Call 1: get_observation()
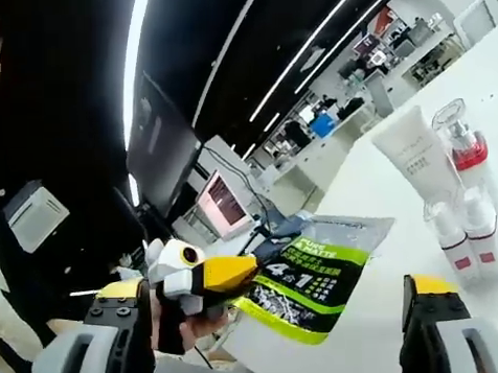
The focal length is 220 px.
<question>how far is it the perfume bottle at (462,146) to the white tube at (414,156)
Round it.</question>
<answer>Around 2 inches</answer>
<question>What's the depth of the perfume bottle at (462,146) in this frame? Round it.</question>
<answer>Around 5 inches</answer>
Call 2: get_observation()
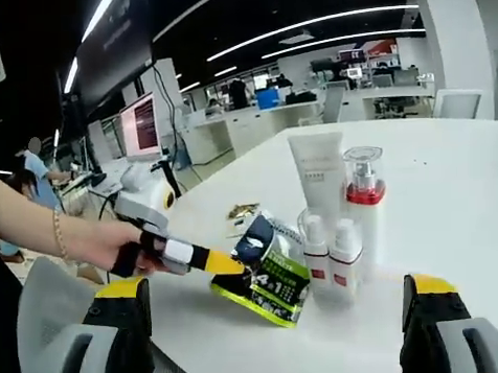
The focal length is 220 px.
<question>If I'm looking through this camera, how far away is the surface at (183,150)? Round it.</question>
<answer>Around 159 inches</answer>
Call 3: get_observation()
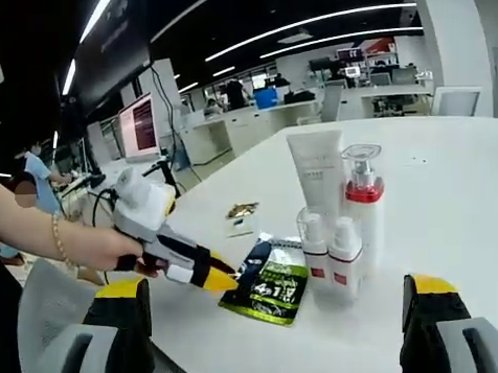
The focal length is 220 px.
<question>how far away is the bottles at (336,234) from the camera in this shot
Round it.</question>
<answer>Around 7 inches</answer>
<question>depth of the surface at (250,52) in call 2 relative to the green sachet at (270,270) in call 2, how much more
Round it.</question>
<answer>Around 191 inches</answer>
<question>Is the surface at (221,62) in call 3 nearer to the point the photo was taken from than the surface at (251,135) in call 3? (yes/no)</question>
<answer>No</answer>
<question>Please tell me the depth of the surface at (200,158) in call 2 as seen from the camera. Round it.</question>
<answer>Around 154 inches</answer>
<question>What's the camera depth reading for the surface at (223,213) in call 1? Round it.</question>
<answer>Around 35 inches</answer>
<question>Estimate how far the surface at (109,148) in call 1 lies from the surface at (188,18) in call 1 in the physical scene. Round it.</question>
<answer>Around 78 inches</answer>
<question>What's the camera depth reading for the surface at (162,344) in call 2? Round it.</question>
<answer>Around 9 inches</answer>
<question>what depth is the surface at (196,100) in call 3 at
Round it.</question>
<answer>Around 224 inches</answer>
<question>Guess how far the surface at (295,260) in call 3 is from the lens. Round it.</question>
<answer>Around 12 inches</answer>
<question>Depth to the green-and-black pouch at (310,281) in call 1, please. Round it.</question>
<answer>Around 5 inches</answer>
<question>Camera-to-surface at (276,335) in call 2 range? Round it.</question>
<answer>Around 9 inches</answer>
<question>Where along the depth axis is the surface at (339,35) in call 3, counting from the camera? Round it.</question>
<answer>Around 173 inches</answer>
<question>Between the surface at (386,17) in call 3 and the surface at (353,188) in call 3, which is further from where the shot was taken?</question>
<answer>The surface at (386,17) in call 3</answer>
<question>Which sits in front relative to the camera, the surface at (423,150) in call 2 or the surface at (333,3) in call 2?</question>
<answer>The surface at (423,150) in call 2</answer>
